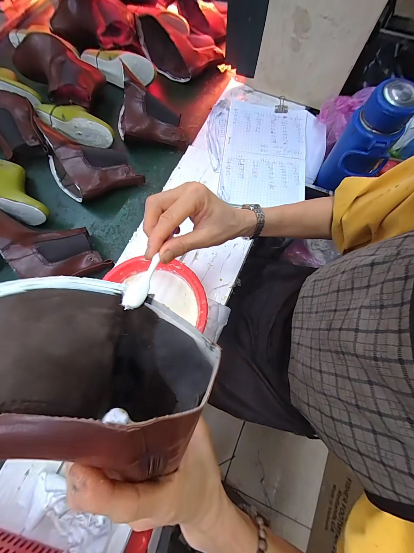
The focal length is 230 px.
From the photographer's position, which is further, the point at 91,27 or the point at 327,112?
the point at 91,27

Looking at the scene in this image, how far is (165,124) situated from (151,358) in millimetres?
586

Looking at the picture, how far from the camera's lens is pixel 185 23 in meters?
0.68

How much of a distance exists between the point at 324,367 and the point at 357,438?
2.39 inches

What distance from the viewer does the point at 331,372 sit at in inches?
8.85

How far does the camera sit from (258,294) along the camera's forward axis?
516mm

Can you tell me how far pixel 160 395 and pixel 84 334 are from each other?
9.7 centimetres

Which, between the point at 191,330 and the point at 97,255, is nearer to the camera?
the point at 191,330

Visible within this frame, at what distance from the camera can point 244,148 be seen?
22.39 inches

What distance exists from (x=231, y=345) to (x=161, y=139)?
539mm

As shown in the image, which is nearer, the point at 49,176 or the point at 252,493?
the point at 49,176

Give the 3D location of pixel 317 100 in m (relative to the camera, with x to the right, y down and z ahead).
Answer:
(0.300, -0.479, 0.617)

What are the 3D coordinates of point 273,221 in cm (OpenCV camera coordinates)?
(9.5, -8.0, 32.6)

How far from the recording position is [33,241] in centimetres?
44.4

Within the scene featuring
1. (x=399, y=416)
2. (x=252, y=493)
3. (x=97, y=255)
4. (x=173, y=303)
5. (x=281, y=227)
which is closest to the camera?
(x=399, y=416)

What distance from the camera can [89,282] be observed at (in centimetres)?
20.3

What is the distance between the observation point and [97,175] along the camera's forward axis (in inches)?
19.92

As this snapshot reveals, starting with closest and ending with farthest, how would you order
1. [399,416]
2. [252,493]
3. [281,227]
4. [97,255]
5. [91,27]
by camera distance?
[399,416] < [281,227] < [97,255] < [91,27] < [252,493]

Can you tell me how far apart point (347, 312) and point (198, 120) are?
66.6 centimetres

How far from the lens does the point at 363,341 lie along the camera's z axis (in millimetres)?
187

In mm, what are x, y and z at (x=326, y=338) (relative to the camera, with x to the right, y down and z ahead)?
(124, 64, 236)

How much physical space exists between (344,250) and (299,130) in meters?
0.40

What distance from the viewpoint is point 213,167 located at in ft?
1.82
